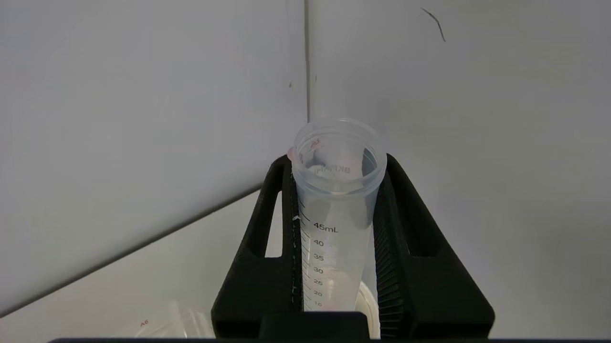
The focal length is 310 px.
Operator: Would you say point <327, 75> lies more than 20 in from where the camera is? True or false?
Robot: false
Operator: How much farther from the viewer is point <133, 60> than point <550, 325>? Tell me briefly.
Robot: The gap is 1.2 in.
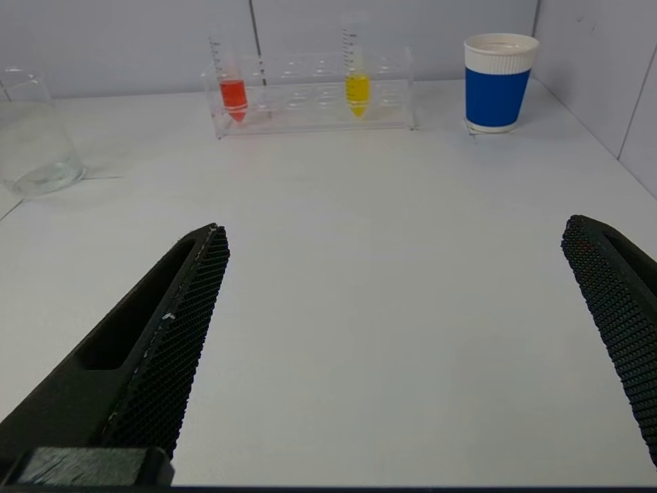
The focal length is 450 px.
Operator: Would you say the yellow tube located at <356, 71> lies more than 32 in from where the camera is? True or false?
Robot: false
Operator: How much farther from the viewer is point <606, 124> than point <301, 261>? Tell me briefly.
Robot: The gap is 3.9 in.
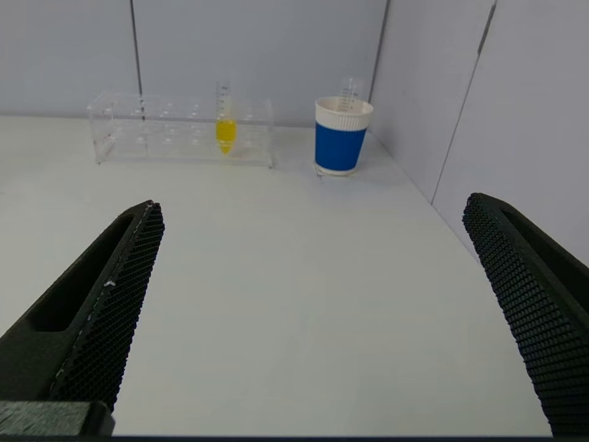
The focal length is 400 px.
Operator: Would you say the side wall located at <562, 123> lies more than 5 in from where the camera is? True or false?
Robot: true
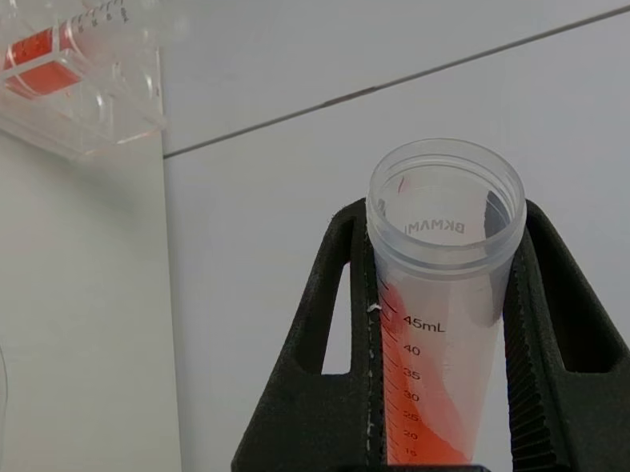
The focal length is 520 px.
Operator: Would you say the test tube located at <441, 294> lies more than 1.9 in from where the camera is? True or false?
Robot: true
